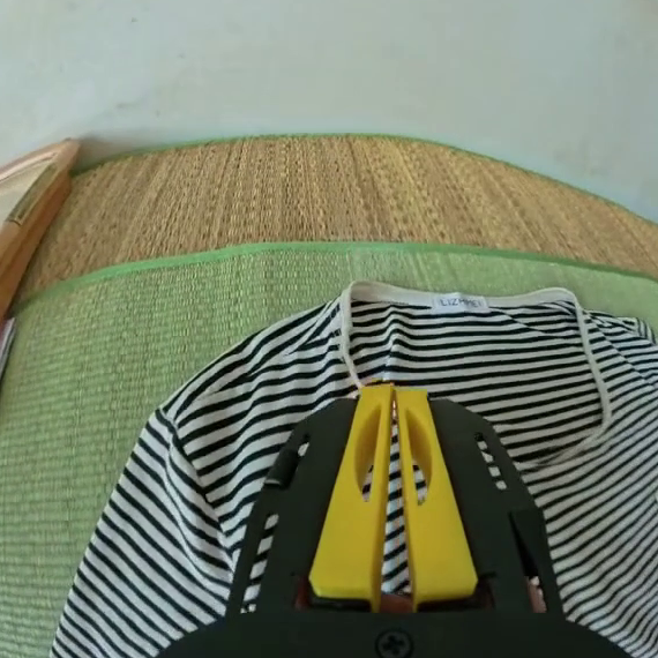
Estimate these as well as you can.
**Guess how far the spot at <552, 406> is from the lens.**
Approximately 27.9 cm.

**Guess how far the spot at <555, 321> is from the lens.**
Approximately 35.2 cm.

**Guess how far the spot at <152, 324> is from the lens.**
Approximately 31.2 cm.

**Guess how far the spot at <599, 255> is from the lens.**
Approximately 48.7 cm.

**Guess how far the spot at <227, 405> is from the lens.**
Approximately 25.8 cm.

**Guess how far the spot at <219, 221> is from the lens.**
Approximately 41.4 cm.

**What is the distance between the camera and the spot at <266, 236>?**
Approximately 39.7 cm.

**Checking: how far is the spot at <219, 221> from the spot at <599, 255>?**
Approximately 64.9 cm.

